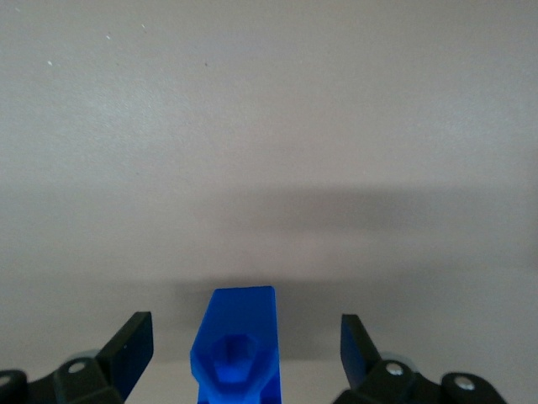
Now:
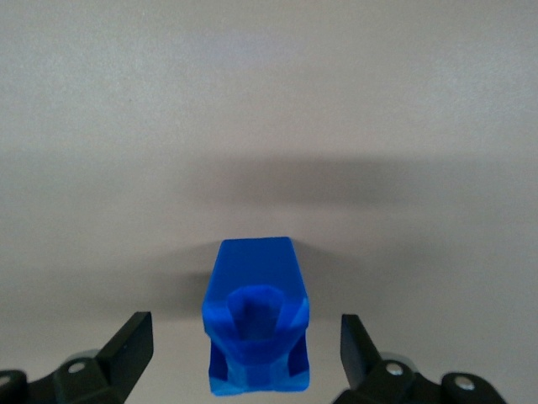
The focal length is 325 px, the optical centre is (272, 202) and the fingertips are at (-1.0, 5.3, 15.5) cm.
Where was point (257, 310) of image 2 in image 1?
[238, 352]
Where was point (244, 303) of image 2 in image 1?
[226, 346]
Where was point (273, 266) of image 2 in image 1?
[254, 315]
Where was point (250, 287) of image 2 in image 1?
[232, 334]
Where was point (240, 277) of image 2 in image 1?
[224, 326]
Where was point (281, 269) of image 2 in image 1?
[260, 319]
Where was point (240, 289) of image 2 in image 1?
[224, 336]
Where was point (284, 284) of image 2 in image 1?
[261, 333]
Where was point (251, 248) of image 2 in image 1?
[238, 297]
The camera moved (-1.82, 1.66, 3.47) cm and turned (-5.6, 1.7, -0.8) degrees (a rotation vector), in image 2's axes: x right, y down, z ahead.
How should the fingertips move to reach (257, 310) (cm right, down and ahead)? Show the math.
Same point in image 1: (238, 352)
Lens distortion: small
Without the rotation = (238, 352) rotated by (5.6, -1.7, 0.8) degrees = (228, 315)
Disparity in x = 228 - 257 = -29 px
Pixels from centre = 228 - 272 = -44 px
Depth = (focal length * move right - pixels from centre * move ahead) / disparity = (325 * (-1.82) - (-44) * 3.47) / (-29) = (-591.5 - (-152.68)) / (-29) = -438.82 / (-29) = 15.1 cm
Right of the camera = (x - centre x) * depth / focal length = (257 - 272) * 15.1 / 325 = -0.7 cm
Down from the camera = (y - centre y) * depth / focal length = (310 - 202) * 15.1 / 325 = 5.0 cm
From the fingertips = (right, down, depth) - fingertips = (-0.7, 5.0, 15.1) - (-1.0, 5.3, 15.5) = (0.3, -0.3, -0.4) cm
Between the fingers? yes
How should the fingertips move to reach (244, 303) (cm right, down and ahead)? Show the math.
Same point in image 1: (226, 346)
Lens distortion: small
Without the rotation = (226, 346) rotated by (5.6, -1.7, 0.8) degrees = (216, 309)
Disparity in x = 216 - 244 = -28 px
Pixels from centre = 216 - 272 = -56 px
Depth = (focal length * move right - pixels from centre * move ahead) / disparity = (325 * (-1.82) - (-56) * 3.47) / (-28) = (-591.5 - (-194.32)) / (-28) = -397.18 / (-28) = 14.2 cm
Right of the camera = (x - centre x) * depth / focal length = (244 - 272) * 14.2 / 325 = -1.2 cm
Down from the camera = (y - centre y) * depth / focal length = (303 - 202) * 14.2 / 325 = 4.4 cm
From the fingertips = (right, down, depth) - fingertips = (-1.2, 4.4, 14.2) - (-1.0, 5.3, 15.5) = (-0.2, -0.9, -1.3) cm
Between the fingers? maybe
